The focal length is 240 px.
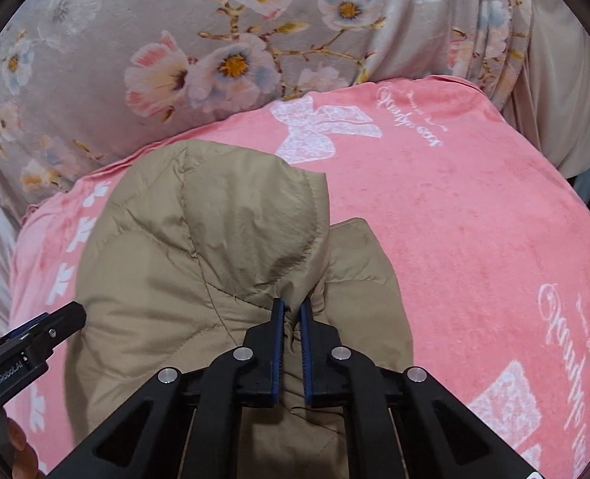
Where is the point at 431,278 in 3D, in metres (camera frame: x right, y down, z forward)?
(0.140, 0.039, 0.221)

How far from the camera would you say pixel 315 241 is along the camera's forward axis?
4.63 inches

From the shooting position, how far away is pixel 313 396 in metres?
0.06

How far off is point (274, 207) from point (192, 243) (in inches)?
2.06

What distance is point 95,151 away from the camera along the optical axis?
492 mm

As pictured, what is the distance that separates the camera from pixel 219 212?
124mm

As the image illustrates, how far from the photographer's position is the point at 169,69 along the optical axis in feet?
1.25

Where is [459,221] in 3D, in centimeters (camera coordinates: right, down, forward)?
(20.7, -2.4, 25.8)

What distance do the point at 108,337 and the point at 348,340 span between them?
0.428 ft

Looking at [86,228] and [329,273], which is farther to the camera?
[86,228]

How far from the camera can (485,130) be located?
0.38 metres

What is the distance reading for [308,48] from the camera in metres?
0.45

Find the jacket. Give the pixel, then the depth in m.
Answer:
(213, 234), 0.124 m

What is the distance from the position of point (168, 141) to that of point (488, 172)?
721 mm

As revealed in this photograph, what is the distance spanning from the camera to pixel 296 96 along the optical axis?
1.857 ft

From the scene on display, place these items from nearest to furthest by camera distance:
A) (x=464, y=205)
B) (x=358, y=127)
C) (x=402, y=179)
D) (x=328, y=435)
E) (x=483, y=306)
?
(x=328, y=435) < (x=483, y=306) < (x=464, y=205) < (x=402, y=179) < (x=358, y=127)

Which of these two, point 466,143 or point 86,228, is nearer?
point 466,143

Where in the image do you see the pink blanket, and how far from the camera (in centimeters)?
(469, 218), 25.5 centimeters

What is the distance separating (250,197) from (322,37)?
1.816ft
